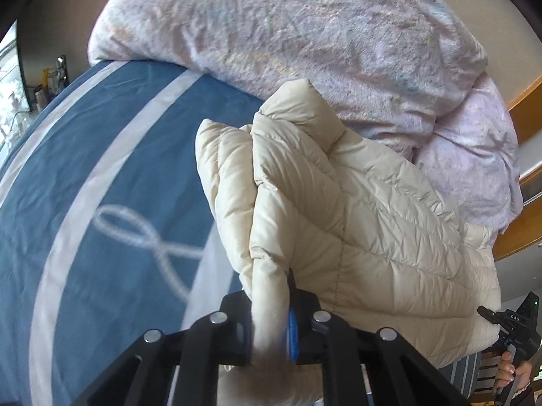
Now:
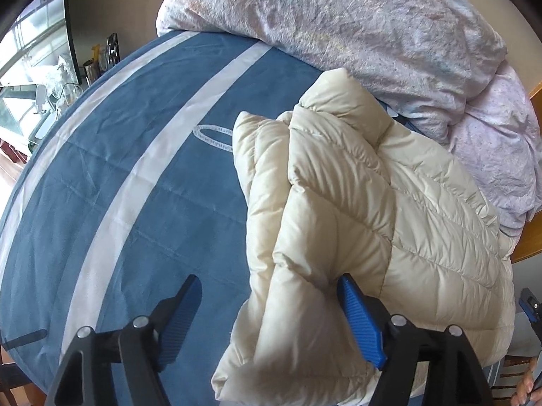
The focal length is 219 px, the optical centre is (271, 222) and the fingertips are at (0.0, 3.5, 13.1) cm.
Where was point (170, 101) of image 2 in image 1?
[75, 173]
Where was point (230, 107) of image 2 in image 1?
[135, 175]
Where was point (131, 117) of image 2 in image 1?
[41, 197]
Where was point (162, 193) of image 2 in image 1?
[71, 295]
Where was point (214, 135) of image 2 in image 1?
[112, 221]
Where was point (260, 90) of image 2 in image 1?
[174, 142]
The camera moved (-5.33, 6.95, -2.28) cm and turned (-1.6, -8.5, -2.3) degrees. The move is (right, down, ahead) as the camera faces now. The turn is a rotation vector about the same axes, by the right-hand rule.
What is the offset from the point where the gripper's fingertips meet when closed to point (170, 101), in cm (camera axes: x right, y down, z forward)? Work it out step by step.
In image 1: (75, 173)
Lens distortion: too large to triangulate
Depth by eye ~ 18.5 cm
Right of the camera ~ -10.5 cm
Down from the camera ~ -12.7 cm
Offset = (right, down, depth) - fingertips = (-10.5, -12.7, 18.5) - (0.0, 3.5, 13.1) = (-10.5, -16.2, 5.4) cm
Would the fingertips close on that exact spot? no
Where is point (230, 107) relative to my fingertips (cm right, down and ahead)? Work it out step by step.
In image 1: (135, 175)
Lens distortion: too large to triangulate
Depth by eye ~ 20.0 cm
Right of the camera ~ -4.2 cm
Down from the camera ~ -11.9 cm
Offset = (right, down, depth) - fingertips = (-4.2, -11.9, 20.0) - (0.0, 3.5, 13.1) = (-4.2, -15.4, 6.9) cm
Would the fingertips close on that exact spot? no
